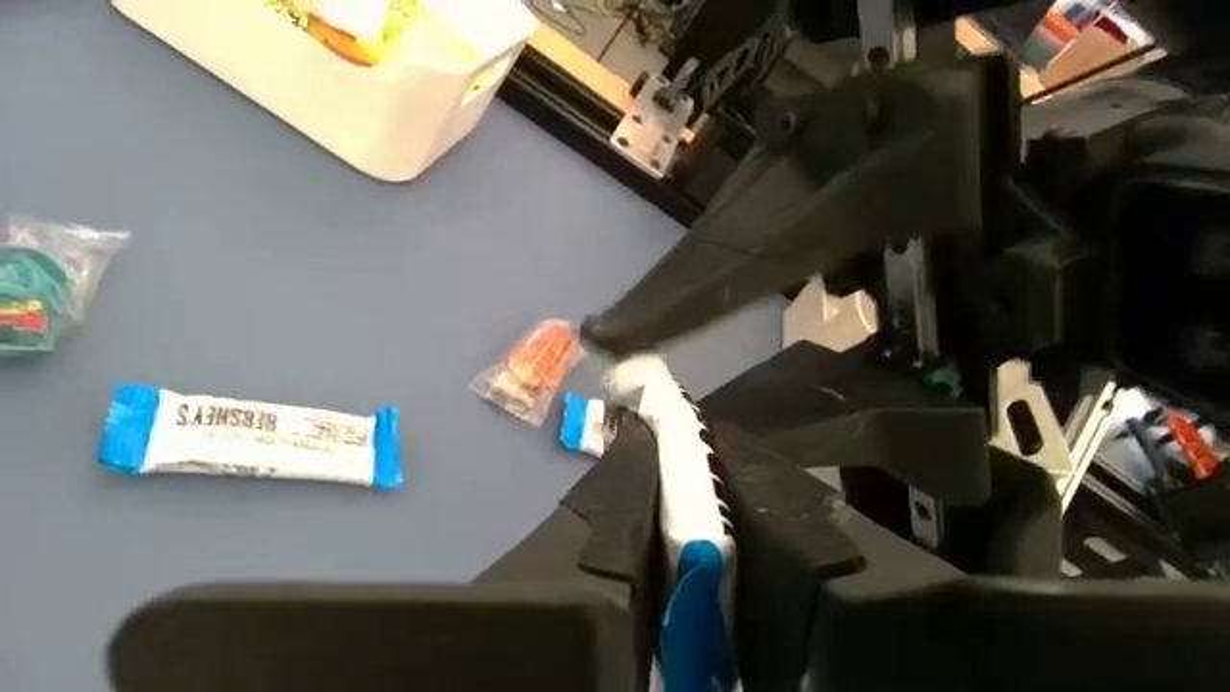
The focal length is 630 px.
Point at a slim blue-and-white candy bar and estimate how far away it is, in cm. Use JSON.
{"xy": [173, 433], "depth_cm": 20.3}
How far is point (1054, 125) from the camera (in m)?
0.14
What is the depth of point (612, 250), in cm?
42.3
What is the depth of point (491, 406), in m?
0.29
